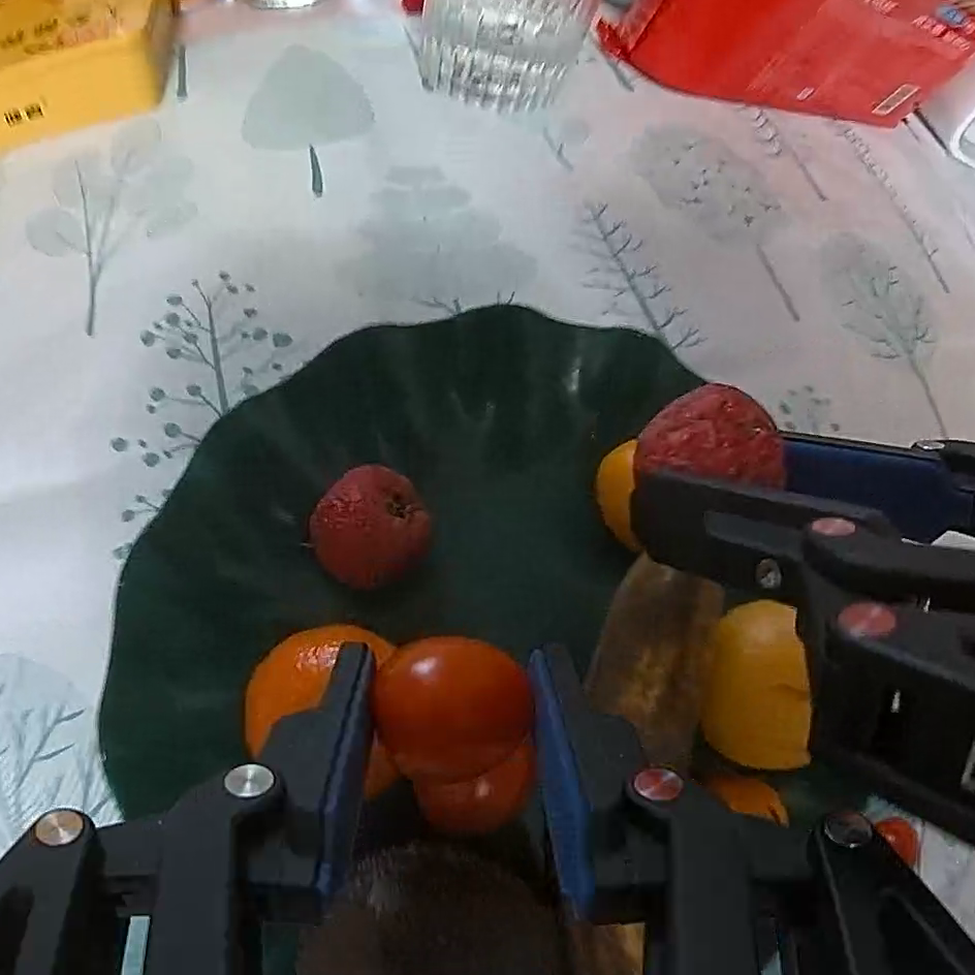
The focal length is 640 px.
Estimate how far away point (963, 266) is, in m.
0.304
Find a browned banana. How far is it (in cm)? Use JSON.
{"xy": [653, 661], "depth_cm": 14.6}
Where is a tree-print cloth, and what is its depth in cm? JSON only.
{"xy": [342, 216], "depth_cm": 22.7}
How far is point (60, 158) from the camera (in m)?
0.220
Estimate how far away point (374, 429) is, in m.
0.186
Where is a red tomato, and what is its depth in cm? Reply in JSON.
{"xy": [451, 702], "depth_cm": 10.5}
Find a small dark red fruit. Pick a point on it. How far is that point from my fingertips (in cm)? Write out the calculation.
Where the fingertips would meet: pixel (441, 669), depth ≈ 13.1 cm
Small dark red fruit: pixel (368, 527), depth ≈ 16.2 cm
Ahead = object depth - fingertip depth = 16.2 - 13.1 = 3.1 cm
Right of the fingertips ≈ -1.9 cm
Down from the fingertips ≈ -2.9 cm
Total distance = √(ahead² + right² + down²) = √(3.1² + (-1.9)² + (-2.9)²) = 4.7 cm
